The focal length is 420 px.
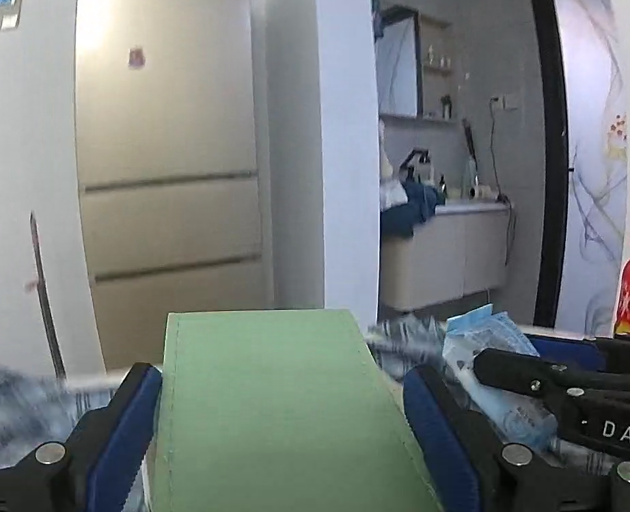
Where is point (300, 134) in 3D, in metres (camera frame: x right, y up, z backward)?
(-0.048, 0.452, -1.519)

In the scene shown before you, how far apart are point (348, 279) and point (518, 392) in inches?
53.93

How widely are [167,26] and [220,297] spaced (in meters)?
0.82

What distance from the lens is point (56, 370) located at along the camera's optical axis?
47.12 inches

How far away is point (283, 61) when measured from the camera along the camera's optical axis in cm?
157.5

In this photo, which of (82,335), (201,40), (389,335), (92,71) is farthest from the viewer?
(82,335)

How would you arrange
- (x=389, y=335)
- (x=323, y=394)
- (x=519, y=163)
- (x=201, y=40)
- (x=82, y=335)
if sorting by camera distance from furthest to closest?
(x=519, y=163) → (x=82, y=335) → (x=201, y=40) → (x=389, y=335) → (x=323, y=394)

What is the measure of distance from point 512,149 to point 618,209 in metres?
0.68

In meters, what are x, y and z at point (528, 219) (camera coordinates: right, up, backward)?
(1.134, 0.194, -2.016)

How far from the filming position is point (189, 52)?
1065mm

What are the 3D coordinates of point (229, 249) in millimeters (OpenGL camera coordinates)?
(-251, 18, -1224)

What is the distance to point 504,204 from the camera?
1.87 m

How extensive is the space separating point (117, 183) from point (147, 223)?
0.467 feet

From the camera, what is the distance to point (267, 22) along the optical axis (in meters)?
1.66

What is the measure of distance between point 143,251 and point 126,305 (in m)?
0.17

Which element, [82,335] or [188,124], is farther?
[82,335]

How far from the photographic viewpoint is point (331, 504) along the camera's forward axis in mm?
86

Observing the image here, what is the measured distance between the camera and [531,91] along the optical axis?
1.86 m

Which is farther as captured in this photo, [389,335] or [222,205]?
[222,205]

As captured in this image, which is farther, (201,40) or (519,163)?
(519,163)

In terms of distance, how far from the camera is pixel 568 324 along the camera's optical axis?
1.89m

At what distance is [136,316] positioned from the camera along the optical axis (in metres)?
1.12

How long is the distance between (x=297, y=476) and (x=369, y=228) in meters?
1.48
